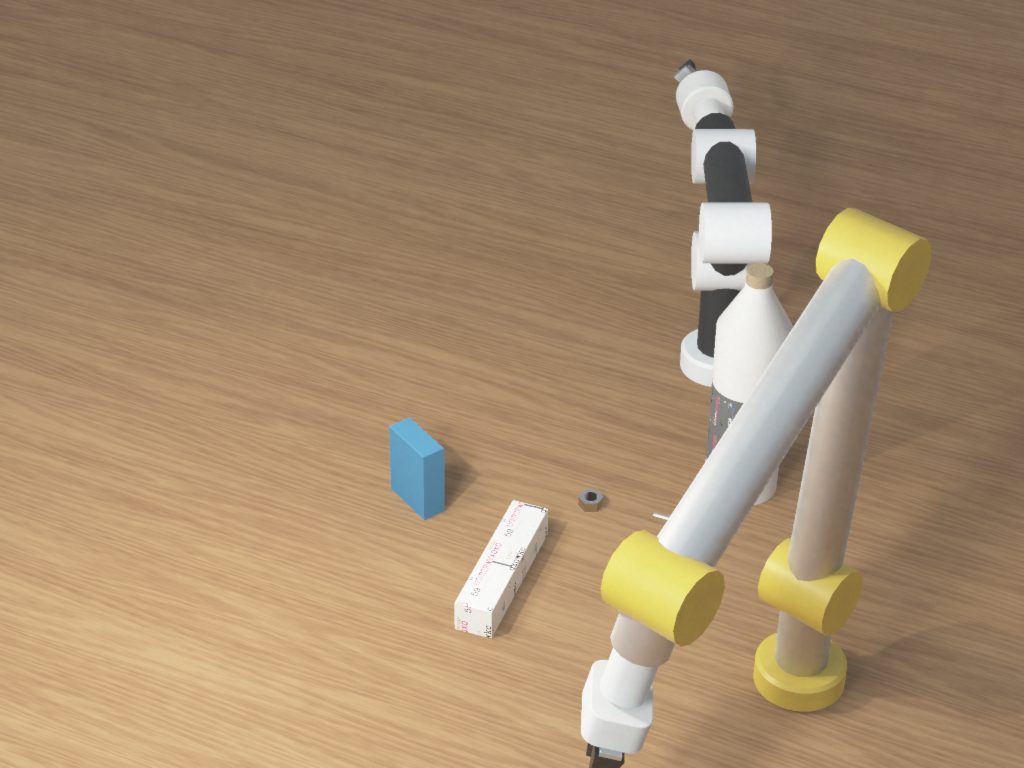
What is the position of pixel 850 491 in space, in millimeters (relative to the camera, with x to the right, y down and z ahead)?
(343, 109, 2250)

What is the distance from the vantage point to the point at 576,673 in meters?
2.44

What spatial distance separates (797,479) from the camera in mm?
2706

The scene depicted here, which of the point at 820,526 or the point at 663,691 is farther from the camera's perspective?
the point at 663,691

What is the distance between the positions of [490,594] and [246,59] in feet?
4.44

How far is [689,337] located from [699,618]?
948 mm

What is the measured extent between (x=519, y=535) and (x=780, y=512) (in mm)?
329

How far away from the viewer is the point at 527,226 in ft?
10.34

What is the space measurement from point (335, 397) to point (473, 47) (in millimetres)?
942

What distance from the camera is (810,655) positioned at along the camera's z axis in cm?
236.6

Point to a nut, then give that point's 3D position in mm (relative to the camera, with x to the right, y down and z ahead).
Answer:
(590, 500), at (94, 140, 2670)

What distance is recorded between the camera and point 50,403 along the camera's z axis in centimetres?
281.2

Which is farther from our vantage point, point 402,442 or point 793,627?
point 402,442

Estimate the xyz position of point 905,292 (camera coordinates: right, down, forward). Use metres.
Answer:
(0.376, -0.087, 2.123)

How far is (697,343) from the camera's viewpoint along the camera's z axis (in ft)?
9.40

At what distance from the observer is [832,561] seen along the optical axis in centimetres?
229.5

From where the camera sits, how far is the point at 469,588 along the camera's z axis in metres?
2.48

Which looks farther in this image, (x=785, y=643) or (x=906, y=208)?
(x=906, y=208)
